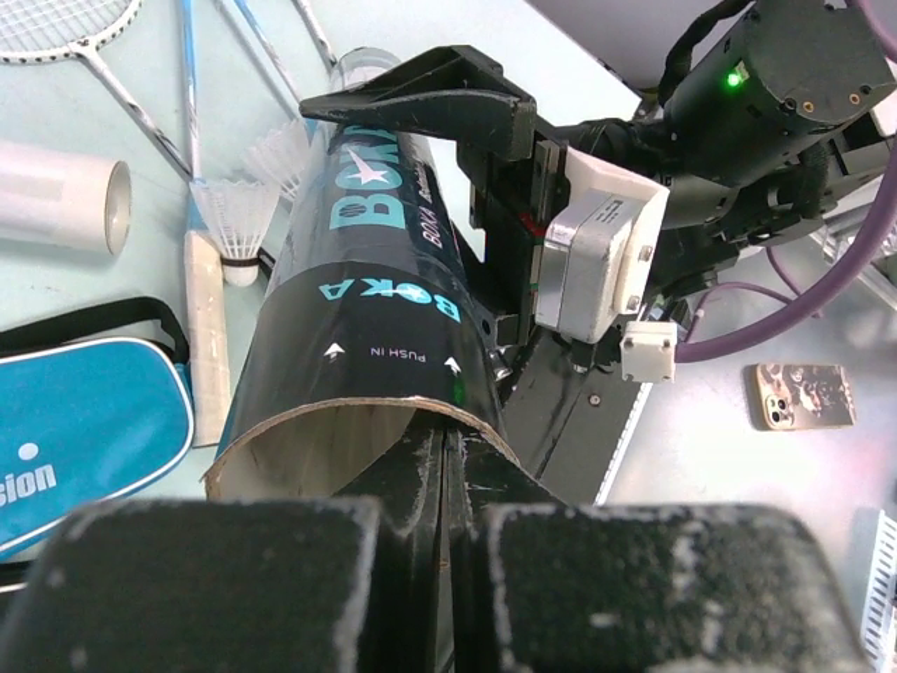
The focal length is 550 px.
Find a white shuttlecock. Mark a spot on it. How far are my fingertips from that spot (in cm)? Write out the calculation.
Where the fingertips would meet: at (446, 406), depth ≈ 14.9 cm
White shuttlecock: at (234, 209), depth ≈ 40.9 cm
Forward = object depth - fingertip depth = 40.9 - 14.9 = 26.0 cm
Right of the fingertips ≈ -16.2 cm
Down from the fingertips ≈ -11.6 cm
Total distance = √(forward² + right² + down²) = √(26.0² + (-16.2)² + (-11.6)²) = 32.8 cm
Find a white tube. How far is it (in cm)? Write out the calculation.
Position in the image: (60, 199)
Edge pixels: (55, 244), (69, 155)
Size in the image = √((69 - 55)² + (244 - 155)²) = 90 px
Actual size ≈ 5.9 cm
Distance from the camera = focal length × actual size / size in the image = 550 × 5.9 / 90 = 36.1 cm
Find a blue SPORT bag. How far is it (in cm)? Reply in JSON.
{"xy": [94, 412], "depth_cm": 35.5}
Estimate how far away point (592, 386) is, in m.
0.526
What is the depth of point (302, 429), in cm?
14.0
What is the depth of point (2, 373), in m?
0.341
